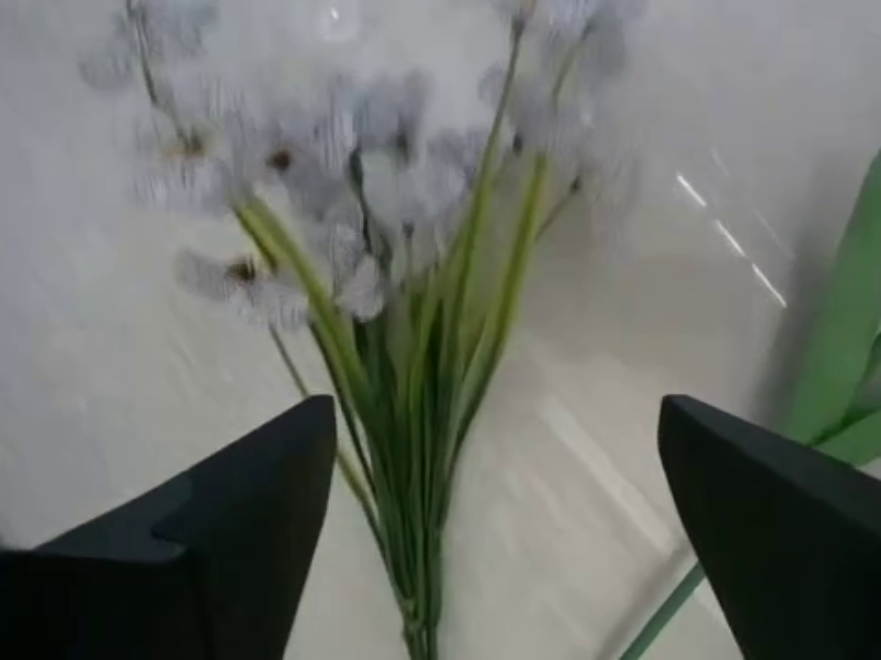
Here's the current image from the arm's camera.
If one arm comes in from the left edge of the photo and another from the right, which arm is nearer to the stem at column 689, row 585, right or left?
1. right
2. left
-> 1
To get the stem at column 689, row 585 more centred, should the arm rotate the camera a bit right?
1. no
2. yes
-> 2
